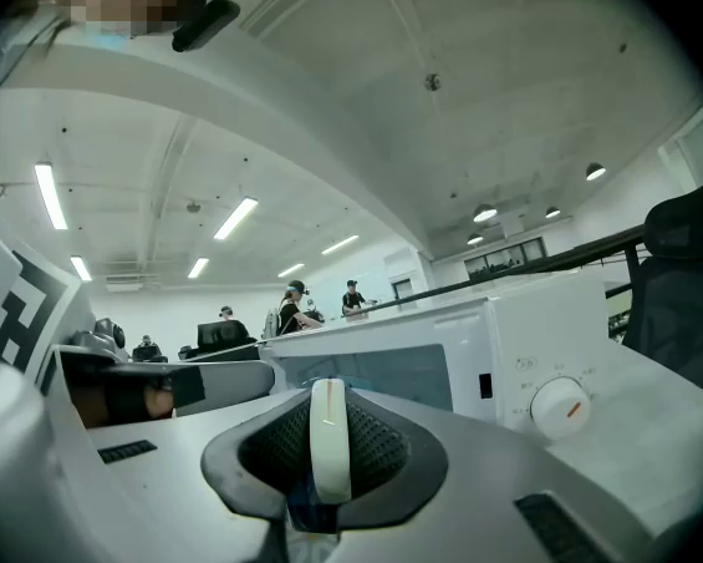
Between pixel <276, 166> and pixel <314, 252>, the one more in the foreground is pixel <276, 166>.
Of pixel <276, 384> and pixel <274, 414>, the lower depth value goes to pixel <274, 414>.
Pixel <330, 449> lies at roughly 0.07 m from the camera.
